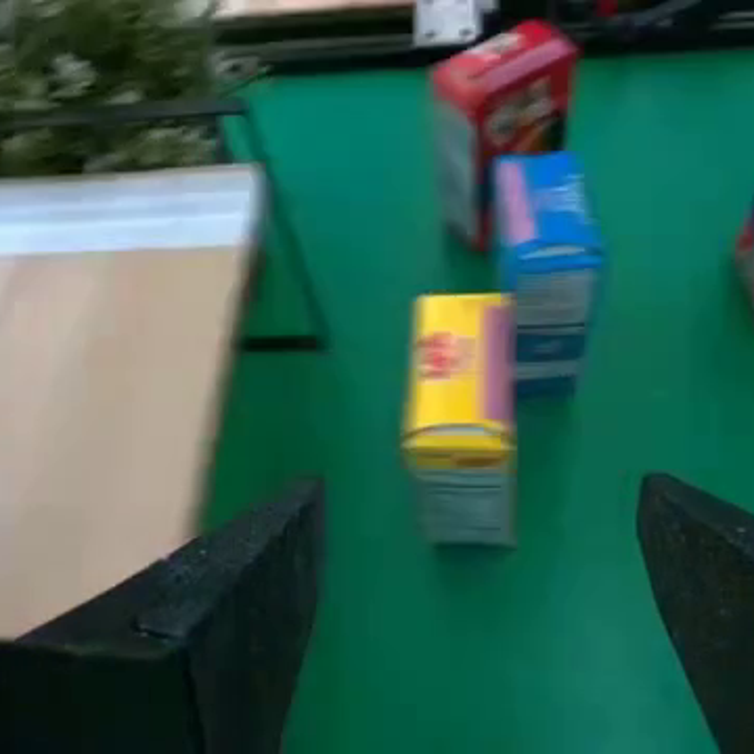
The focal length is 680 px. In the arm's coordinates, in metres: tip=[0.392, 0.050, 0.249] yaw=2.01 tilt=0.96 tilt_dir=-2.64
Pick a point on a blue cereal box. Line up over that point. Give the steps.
Blue cereal box: at (549, 239)
Going straight down, the gripper lands at: (496, 728)
Gap right in the image: about 0.036 m
Gap up in the image: about 0.178 m
Image right, in the arm's axes = (cos(yaw), sin(yaw)) = (cos(2.01), sin(2.01)) = (-0.425, 0.905)
Image up, in the arm's axes = (-sin(yaw), cos(yaw)) = (-0.905, -0.425)
Move = gap right * image right + gap up * image up = 0.036 * (-0.425, 0.905) + 0.178 * (-0.905, -0.425) = (-0.176, -0.043) m
Target = tip + move = (0.392, 0.050) + (-0.176, -0.043) = (0.216, 0.007) m
Distance to move = sqrt((-0.176)^2 + (-0.043)^2) = 0.181 m
Lined up before moving (within 0.02 m)? 0.181 >= 0.02, so no
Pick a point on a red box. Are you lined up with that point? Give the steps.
Red box: at (503, 82)
Going straight down, the gripper lands at: (496, 728)
Gap right in the image: about 0.025 m
Gap up in the image: about 0.297 m
Image right, in the arm's axes = (cos(yaw), sin(yaw)) = (cos(2.01), sin(2.01)) = (-0.425, 0.905)
Image up, in the arm's axes = (-sin(yaw), cos(yaw)) = (-0.905, -0.425)
Move = gap right * image right + gap up * image up = 0.025 * (-0.425, 0.905) + 0.297 * (-0.905, -0.425) = (-0.279, -0.104) m
Target = tip + move = (0.392, 0.050) + (-0.279, -0.104) = (0.113, -0.054) m
Distance to move = sqrt((-0.279)^2 + (-0.104)^2) = 0.298 m
Lined up (within 0.02 m)? 0.298 >= 0.02, so no
